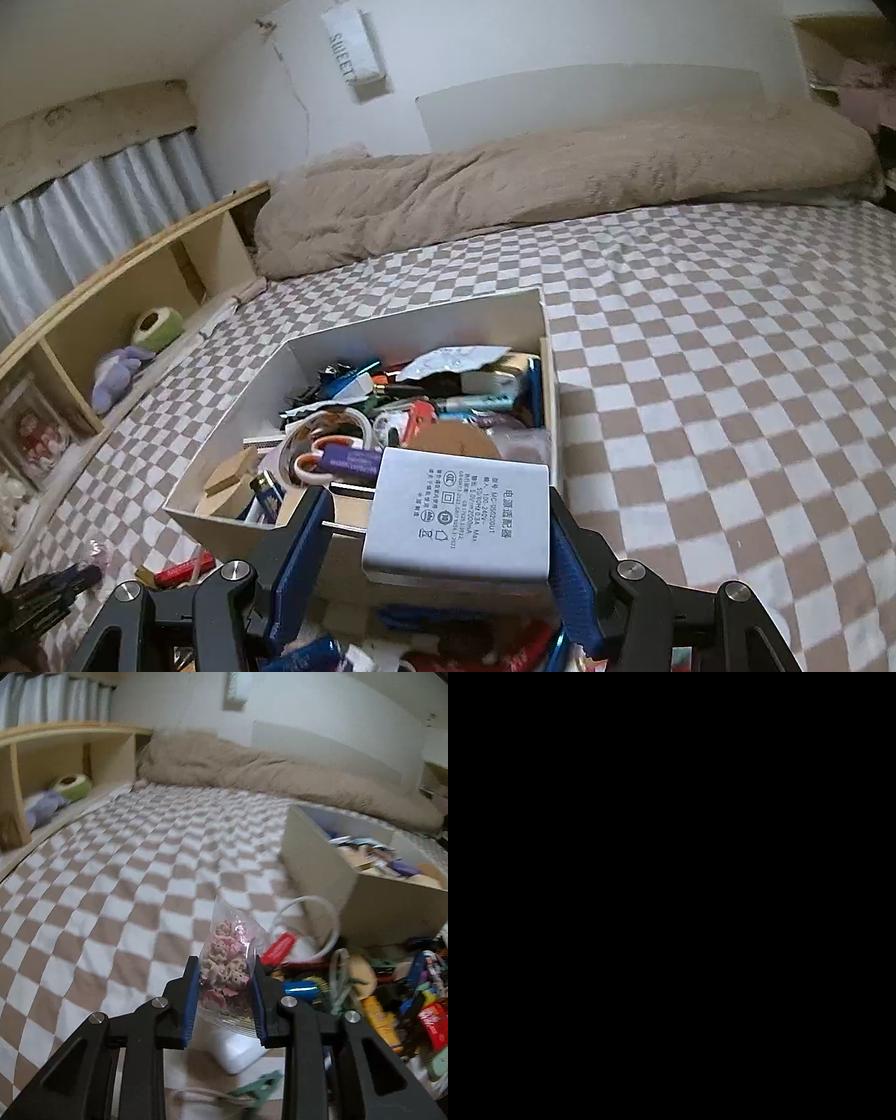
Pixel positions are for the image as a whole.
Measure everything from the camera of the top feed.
- Determine the distance from the white power adapter at (x=462, y=516) to the box at (x=278, y=375).
- 0.39 metres.
- the depth at the white power adapter at (x=462, y=516)?
- 0.09 metres.
- Along its longest axis, how long is the white power adapter at (x=462, y=516)?
- 0.05 metres.
